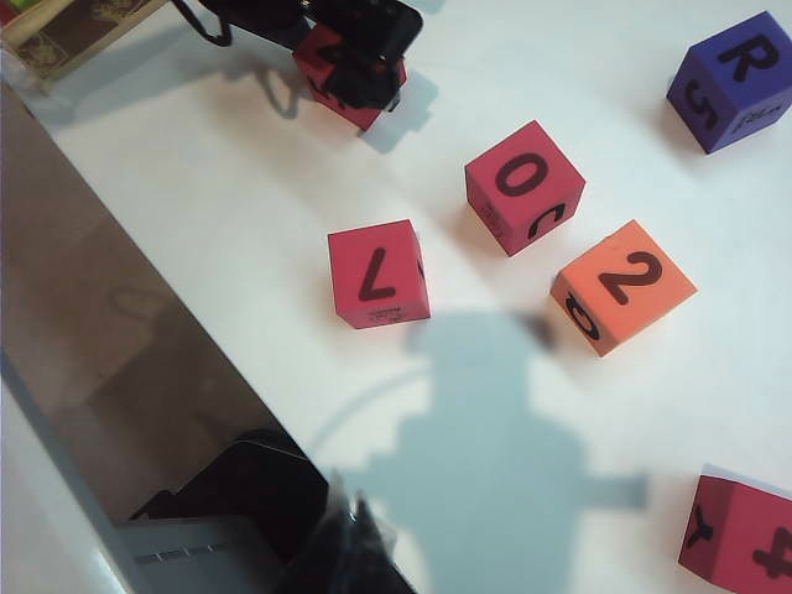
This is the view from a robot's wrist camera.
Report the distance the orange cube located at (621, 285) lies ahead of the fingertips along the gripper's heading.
201 millimeters.
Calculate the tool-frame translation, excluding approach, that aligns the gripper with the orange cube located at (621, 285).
122 millimeters to the right, 72 millimeters down.
